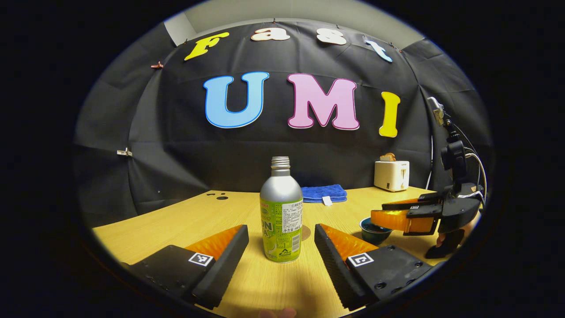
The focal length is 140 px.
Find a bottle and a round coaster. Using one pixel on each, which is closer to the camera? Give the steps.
Bottle: at (281, 191), depth ≈ 17.9 cm
Round coaster: at (306, 230), depth ≈ 30.2 cm
Compare the depths: 17.9 < 30.2
Closer to the camera: bottle
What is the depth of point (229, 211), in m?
0.43
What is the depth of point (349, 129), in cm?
61.6
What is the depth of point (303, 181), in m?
0.65
